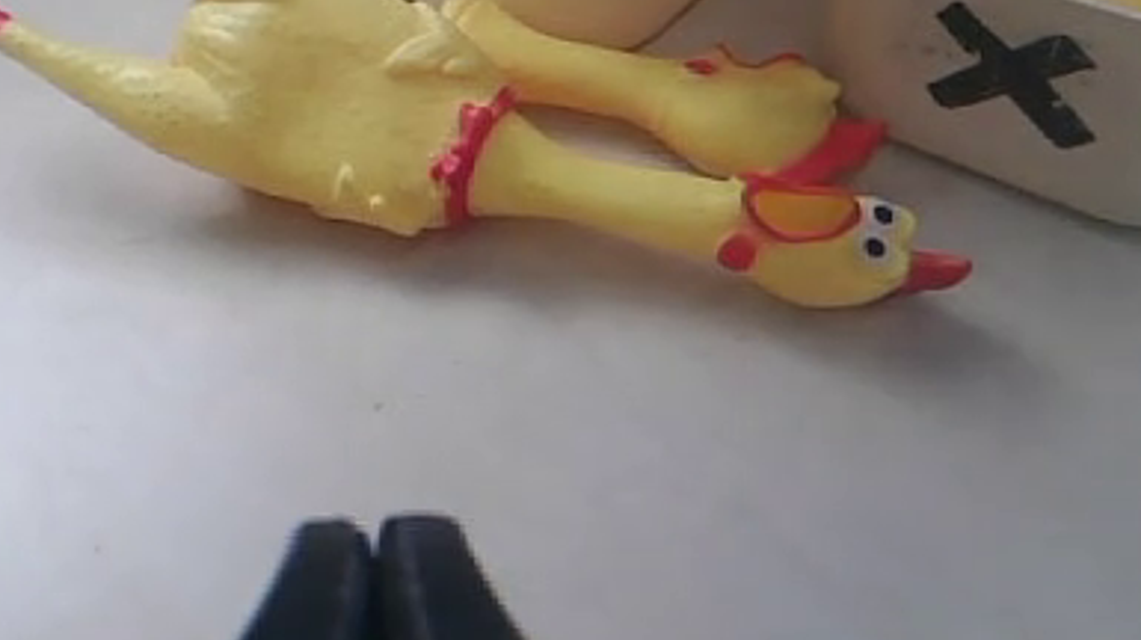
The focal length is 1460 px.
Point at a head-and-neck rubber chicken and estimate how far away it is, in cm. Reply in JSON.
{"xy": [309, 87], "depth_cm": 50.8}
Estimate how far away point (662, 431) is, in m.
0.46
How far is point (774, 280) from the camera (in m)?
0.47
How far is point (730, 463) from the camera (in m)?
0.45
